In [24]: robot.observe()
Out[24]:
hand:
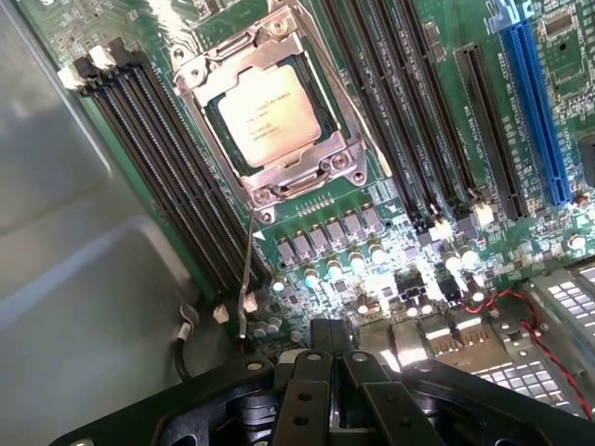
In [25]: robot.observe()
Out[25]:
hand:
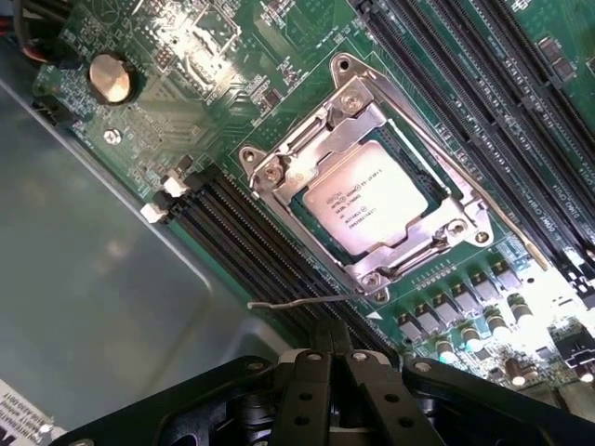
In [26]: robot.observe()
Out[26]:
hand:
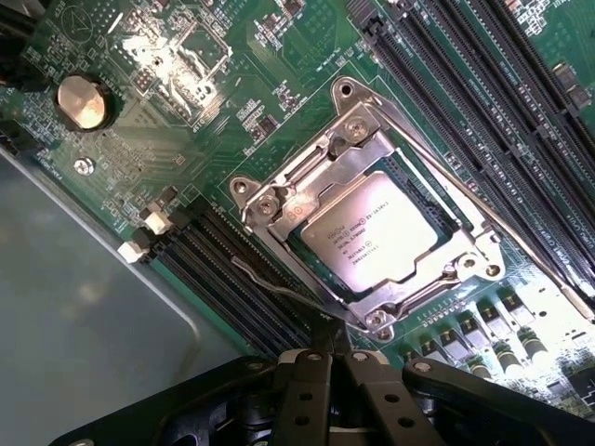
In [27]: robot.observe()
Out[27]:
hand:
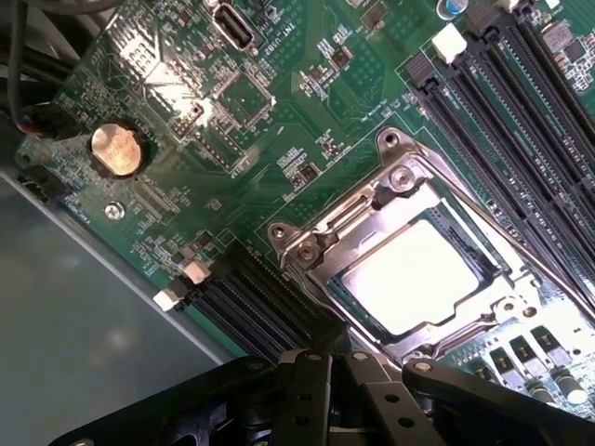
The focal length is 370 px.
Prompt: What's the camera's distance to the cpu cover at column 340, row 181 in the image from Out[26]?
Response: 13.6 centimetres

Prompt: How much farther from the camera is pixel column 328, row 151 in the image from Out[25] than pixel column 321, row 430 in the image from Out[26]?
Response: 7.9 centimetres

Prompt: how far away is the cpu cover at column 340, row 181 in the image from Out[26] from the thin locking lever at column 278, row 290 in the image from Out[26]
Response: 6.0 centimetres

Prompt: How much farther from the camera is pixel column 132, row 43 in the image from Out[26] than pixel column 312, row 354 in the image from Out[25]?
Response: 2.3 centimetres

